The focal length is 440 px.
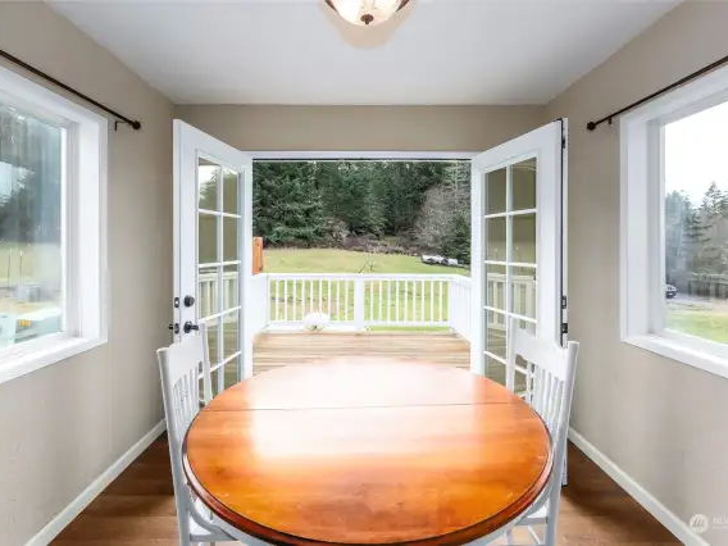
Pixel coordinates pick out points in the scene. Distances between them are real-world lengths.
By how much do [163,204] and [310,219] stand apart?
18.3 ft

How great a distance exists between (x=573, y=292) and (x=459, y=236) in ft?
17.0

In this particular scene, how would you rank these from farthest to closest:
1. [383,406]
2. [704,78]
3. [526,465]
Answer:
[704,78] > [383,406] > [526,465]

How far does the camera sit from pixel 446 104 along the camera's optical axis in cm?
318

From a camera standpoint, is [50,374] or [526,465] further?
[50,374]

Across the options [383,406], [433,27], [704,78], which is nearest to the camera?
[383,406]

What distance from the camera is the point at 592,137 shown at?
2.62 metres

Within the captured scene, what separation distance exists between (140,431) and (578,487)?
102 inches

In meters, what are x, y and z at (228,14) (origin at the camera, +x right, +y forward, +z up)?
(-0.61, 2.04, 1.17)

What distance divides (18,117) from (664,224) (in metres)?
3.10

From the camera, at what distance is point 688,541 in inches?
73.2

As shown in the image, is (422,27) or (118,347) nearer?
(422,27)

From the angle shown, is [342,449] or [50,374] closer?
[342,449]

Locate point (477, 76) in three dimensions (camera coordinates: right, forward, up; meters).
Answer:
(0.69, 2.70, 1.20)

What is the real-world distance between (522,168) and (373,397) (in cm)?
182

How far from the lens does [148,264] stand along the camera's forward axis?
2.88 meters

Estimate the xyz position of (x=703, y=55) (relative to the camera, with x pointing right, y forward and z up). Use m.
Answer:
(1.41, 1.81, 0.90)

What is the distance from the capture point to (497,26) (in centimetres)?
210

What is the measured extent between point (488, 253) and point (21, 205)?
2.65 metres

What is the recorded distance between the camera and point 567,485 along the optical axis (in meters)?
2.37

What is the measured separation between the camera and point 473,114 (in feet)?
10.5

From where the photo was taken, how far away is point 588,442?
2.71 meters

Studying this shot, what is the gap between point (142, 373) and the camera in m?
2.83
